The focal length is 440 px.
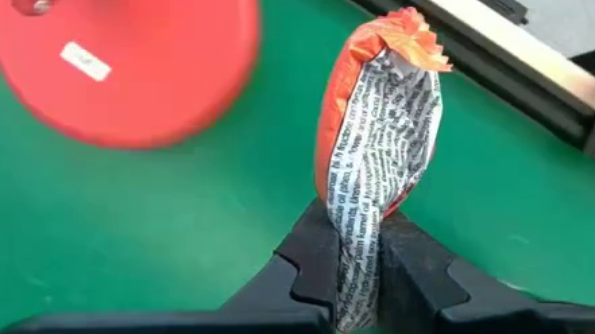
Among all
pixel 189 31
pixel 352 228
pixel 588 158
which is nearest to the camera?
pixel 352 228

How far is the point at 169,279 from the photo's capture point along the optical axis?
0.27m

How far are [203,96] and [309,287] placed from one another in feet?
0.61

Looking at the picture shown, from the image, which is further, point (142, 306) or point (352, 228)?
point (142, 306)

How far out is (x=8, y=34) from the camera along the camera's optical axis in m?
0.24

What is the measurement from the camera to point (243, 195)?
265 mm

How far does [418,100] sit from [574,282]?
238 mm

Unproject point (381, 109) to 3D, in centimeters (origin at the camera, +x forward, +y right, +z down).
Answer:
(8.8, 1.7, -1.2)

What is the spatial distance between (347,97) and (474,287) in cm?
4.3

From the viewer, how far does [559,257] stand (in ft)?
0.85

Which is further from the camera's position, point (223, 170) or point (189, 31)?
point (223, 170)

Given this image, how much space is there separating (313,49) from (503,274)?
0.584 ft

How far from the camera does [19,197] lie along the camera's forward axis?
0.883 ft

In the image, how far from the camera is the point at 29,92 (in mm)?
241

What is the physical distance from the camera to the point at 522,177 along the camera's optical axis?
25.9 centimetres

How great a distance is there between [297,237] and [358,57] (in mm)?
38

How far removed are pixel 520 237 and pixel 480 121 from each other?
0.244 ft

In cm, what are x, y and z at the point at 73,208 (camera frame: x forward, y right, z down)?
(26.9, -13.3, 2.4)

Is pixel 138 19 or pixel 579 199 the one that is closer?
pixel 138 19

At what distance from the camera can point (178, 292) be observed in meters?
0.27

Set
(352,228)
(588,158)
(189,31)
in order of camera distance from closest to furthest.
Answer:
(352,228) → (189,31) → (588,158)

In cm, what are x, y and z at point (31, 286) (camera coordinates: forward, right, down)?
(27.1, -15.7, 7.1)

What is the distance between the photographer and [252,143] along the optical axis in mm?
264
